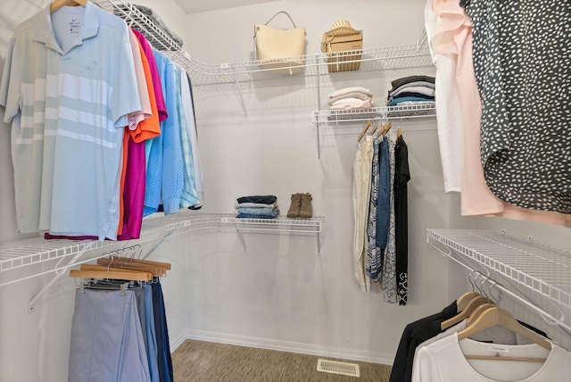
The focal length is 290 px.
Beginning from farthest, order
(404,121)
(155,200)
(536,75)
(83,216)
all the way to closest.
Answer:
(404,121) > (155,200) > (83,216) > (536,75)

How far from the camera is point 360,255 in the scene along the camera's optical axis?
1788 mm

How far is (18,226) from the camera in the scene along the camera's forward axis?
1.07m

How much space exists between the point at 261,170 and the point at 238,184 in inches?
8.9

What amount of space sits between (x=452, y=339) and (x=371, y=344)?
1.35m

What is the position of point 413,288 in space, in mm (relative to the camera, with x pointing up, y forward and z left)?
(-695, 2035, -910)

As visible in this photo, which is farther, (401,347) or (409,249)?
(409,249)

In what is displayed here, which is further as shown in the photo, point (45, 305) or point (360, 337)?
point (360, 337)

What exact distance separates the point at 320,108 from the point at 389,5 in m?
0.85

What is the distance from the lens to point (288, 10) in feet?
7.28

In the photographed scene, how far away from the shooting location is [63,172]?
100 cm

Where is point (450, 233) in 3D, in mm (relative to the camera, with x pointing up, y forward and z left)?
(-219, 1478, -850)

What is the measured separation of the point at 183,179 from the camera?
1336 mm

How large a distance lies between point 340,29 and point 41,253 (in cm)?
193

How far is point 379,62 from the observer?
2.06 meters

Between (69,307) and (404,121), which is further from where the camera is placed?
(404,121)

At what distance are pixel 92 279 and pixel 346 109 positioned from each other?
1.65m

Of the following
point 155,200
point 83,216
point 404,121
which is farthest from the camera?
point 404,121

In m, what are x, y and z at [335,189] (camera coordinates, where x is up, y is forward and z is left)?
(0.01, 2.15, -0.37)

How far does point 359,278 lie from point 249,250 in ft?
3.00

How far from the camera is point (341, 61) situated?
195 centimetres

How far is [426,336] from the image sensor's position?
1029 millimetres

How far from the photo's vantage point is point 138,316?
116 cm
